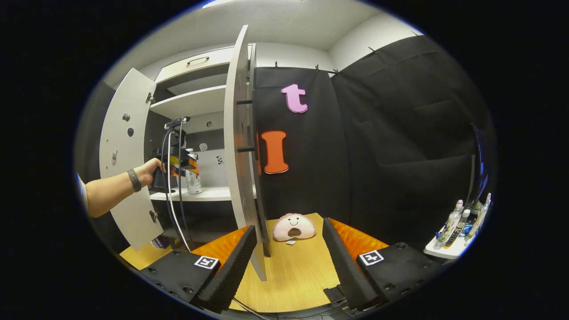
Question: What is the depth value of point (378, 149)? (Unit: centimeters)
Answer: 69.9 centimeters or so.

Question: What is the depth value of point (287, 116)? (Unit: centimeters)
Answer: 83.1 centimeters or so.

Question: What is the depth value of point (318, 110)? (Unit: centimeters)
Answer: 86.0 centimeters or so.

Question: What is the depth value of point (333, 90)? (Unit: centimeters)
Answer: 87.3 centimeters or so.

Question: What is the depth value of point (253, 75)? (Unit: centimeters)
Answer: 40.4 centimeters or so.

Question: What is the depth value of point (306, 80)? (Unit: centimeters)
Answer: 84.6 centimeters or so.

